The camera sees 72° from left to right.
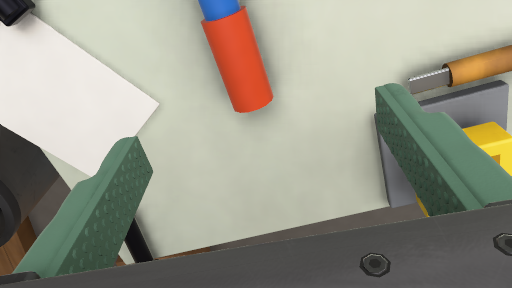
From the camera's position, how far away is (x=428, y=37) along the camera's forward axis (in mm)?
225

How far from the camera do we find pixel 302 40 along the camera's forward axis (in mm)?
227

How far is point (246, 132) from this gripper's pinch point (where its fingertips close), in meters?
0.11

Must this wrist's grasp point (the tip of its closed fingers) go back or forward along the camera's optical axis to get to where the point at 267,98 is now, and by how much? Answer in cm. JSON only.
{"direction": "forward", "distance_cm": 7.0}

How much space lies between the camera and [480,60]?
0.22 meters

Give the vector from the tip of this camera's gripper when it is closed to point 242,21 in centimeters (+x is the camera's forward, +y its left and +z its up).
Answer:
(4.6, 0.8, 6.4)

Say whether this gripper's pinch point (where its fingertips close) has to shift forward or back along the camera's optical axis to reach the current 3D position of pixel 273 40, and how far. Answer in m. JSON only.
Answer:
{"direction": "forward", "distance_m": 0.074}

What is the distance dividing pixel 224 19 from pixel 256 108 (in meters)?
0.06

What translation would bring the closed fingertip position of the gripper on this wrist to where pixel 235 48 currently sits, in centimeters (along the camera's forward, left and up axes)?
(4.9, 1.2, 4.9)

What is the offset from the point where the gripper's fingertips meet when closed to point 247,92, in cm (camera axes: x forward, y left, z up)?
(6.3, 0.5, 2.6)

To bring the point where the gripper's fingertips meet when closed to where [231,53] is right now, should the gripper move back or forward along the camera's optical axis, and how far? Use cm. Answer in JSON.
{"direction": "forward", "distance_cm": 5.1}

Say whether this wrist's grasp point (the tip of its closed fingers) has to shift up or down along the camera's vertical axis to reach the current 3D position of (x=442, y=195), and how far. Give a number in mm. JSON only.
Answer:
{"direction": "down", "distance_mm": 18}

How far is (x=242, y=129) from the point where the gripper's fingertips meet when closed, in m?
0.11

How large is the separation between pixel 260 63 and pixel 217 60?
0.085 feet

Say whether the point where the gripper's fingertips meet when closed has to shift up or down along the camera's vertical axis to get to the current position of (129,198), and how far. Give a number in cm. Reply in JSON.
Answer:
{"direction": "down", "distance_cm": 2.6}

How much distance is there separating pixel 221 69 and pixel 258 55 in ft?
0.08

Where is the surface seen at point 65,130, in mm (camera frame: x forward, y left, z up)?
(260, 140, 10)

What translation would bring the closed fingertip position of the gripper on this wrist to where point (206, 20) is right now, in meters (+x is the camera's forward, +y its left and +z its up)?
(0.049, 0.028, 0.065)

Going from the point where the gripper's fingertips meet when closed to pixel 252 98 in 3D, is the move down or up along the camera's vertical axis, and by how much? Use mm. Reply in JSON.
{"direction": "up", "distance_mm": 23}

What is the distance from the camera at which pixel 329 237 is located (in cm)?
6.4
